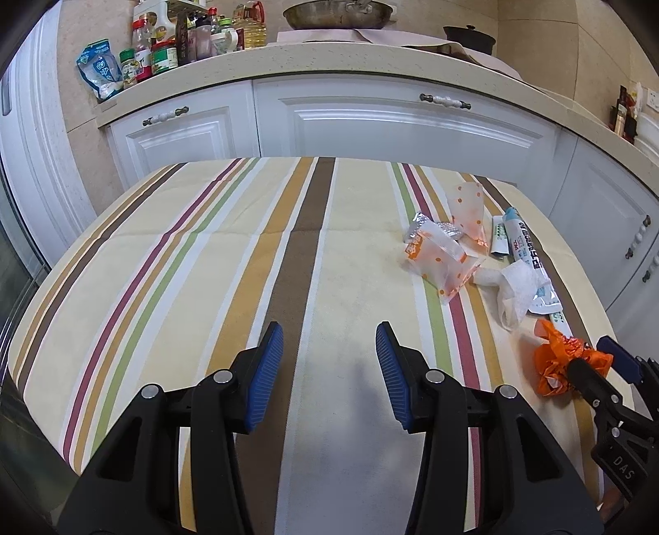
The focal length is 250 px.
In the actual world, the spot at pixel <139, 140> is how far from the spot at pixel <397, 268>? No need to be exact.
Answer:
61 cm
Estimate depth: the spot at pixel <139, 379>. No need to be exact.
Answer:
14 cm
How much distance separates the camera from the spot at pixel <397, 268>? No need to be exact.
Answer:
22 cm
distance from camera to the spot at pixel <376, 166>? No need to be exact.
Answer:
39 cm
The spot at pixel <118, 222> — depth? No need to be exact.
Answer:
29 cm
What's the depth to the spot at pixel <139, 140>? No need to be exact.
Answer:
41 cm
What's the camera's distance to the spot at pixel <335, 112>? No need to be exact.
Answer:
44 cm
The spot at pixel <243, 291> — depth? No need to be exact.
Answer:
20 cm
